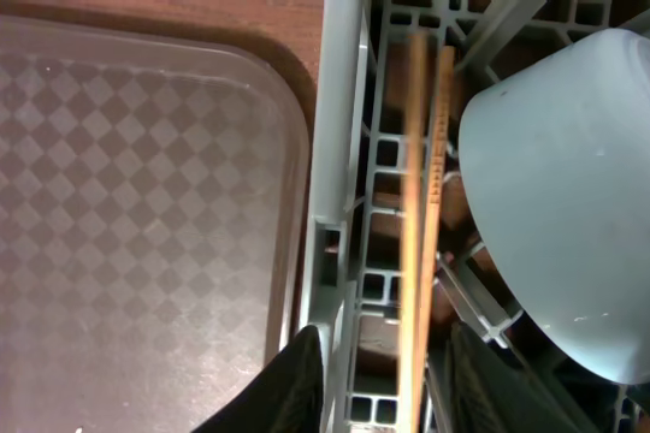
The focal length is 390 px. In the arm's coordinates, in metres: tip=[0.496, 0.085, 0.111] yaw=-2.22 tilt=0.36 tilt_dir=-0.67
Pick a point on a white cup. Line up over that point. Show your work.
White cup: pixel (613, 170)
Where the gripper would land: (377, 270)
Offset right in the picture: about 0.058 m
Offset up in the picture: about 0.046 m
Picture right, in the arm's axes = (cos(yaw), sin(yaw)) = (cos(-2.22), sin(-2.22)) = (-0.605, -0.797)
Picture up, in the arm's axes = (-sin(yaw), cos(yaw)) = (0.797, -0.605)
Move = offset right * picture right + offset up * picture up = 0.058 * (-0.605, -0.797) + 0.046 * (0.797, -0.605) = (0.002, -0.074) m
Target = tip + move = (0.496, 0.085) + (0.002, -0.074) = (0.498, 0.011) m
Length of the move = sqrt(0.002^2 + (-0.074)^2) = 0.074 m
Lined up before moving (within 0.02 m)? 0.074 >= 0.02, so no
